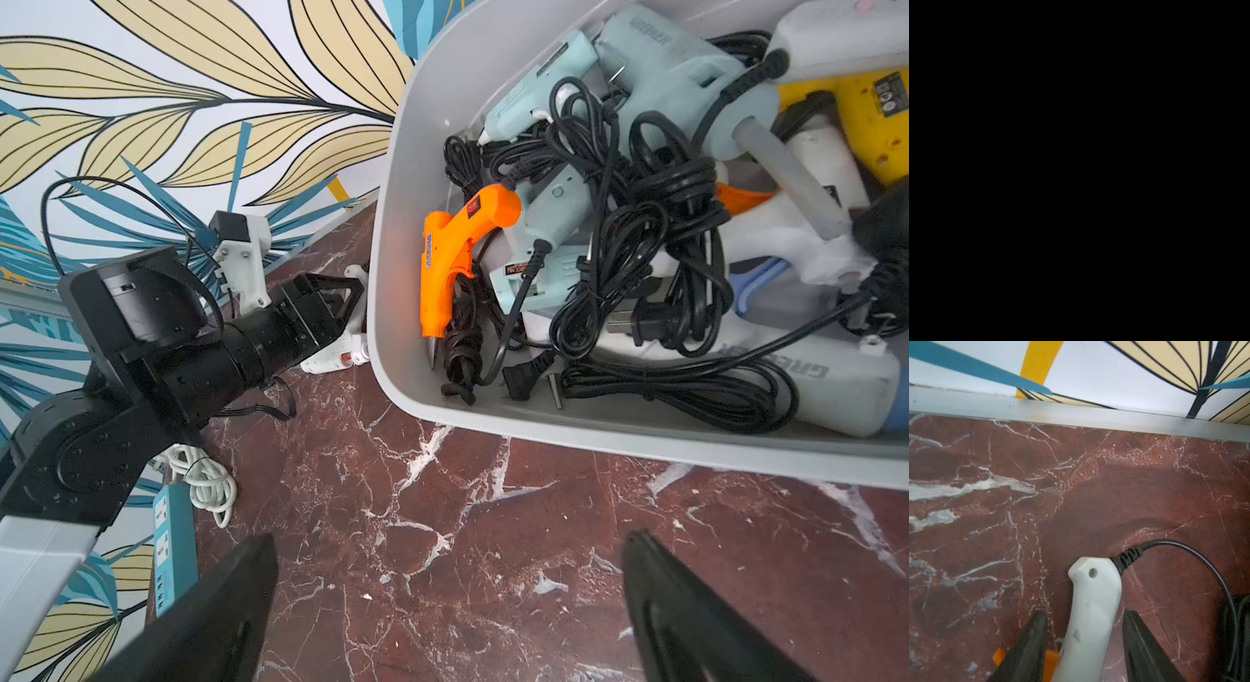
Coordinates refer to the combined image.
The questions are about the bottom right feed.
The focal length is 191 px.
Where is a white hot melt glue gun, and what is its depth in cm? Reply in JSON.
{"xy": [1092, 607], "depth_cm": 9.3}
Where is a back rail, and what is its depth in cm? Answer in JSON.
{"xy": [1078, 412], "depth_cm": 16.0}
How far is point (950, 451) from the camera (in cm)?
11.9
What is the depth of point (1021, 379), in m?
0.142
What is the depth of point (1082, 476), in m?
0.134
